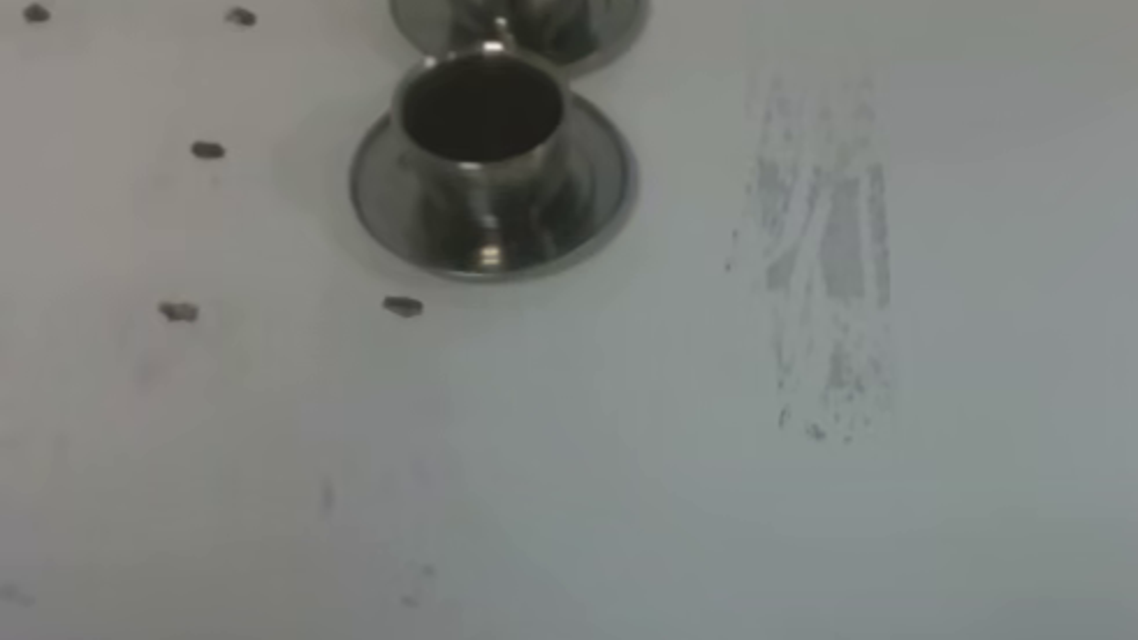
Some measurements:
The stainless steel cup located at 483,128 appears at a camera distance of 19.0 in.
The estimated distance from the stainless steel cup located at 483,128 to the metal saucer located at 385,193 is 1.6 in.
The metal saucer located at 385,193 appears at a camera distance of 18.9 in.
